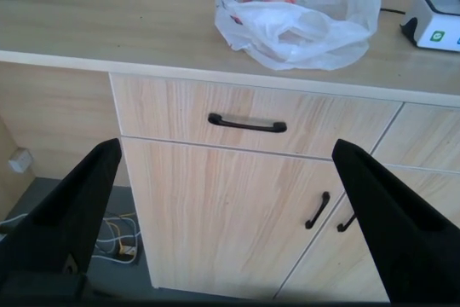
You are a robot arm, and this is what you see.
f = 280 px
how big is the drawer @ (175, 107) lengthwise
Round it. 43 cm
